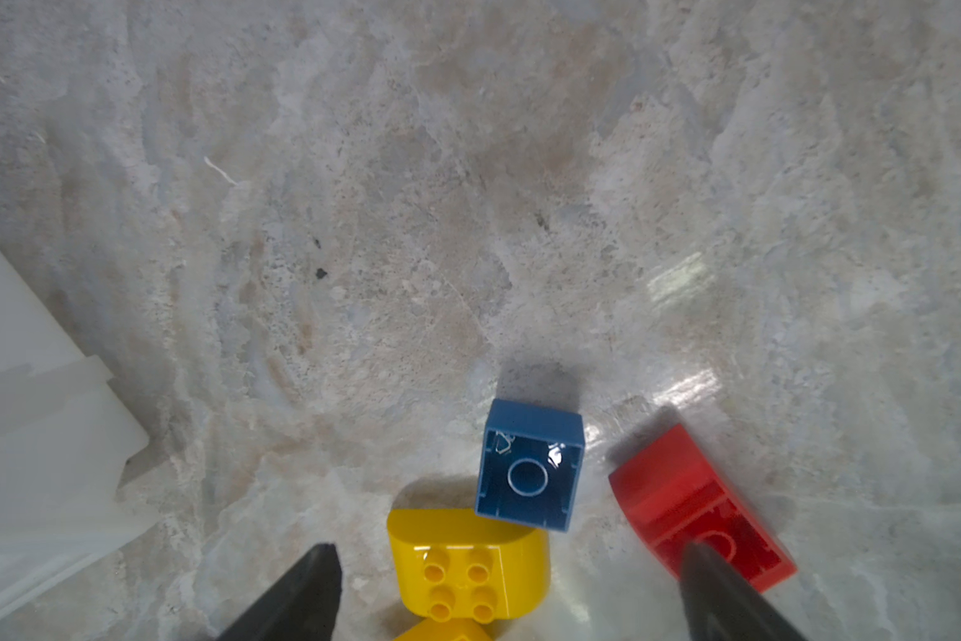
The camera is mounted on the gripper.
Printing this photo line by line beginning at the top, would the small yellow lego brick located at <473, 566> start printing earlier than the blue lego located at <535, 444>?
no

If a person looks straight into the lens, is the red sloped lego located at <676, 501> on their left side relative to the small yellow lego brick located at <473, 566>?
yes

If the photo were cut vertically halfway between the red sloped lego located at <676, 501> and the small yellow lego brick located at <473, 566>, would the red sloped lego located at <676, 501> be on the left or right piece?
right

